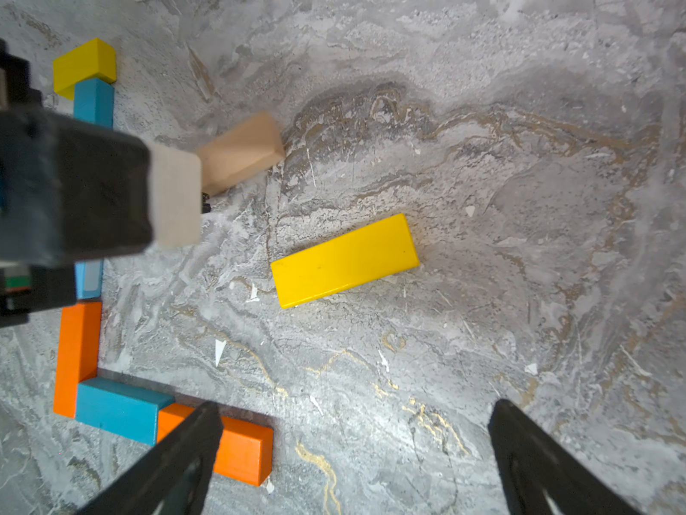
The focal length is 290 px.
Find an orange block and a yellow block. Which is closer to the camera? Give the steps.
Orange block: at (81, 315), depth ≈ 24.3 cm
Yellow block: at (373, 252), depth ≈ 17.0 cm
Depths: 17.0 < 24.3
Answer: yellow block
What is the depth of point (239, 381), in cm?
20.9
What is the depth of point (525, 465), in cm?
7.8
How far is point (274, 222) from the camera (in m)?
0.208
